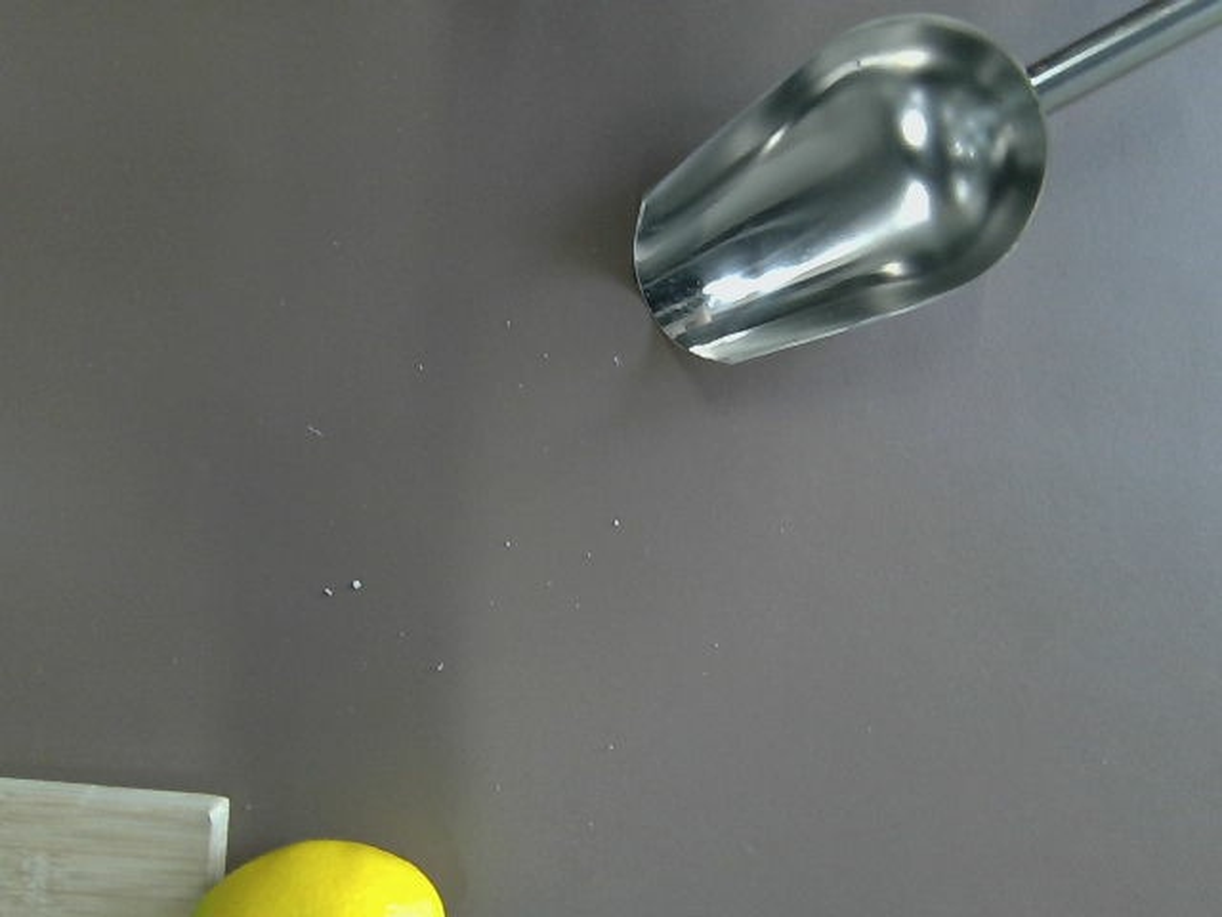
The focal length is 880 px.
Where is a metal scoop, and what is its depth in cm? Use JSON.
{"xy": [881, 176], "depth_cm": 32.7}
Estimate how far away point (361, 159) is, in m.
0.34
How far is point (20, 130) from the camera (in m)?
0.34
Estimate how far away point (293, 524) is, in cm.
34.1
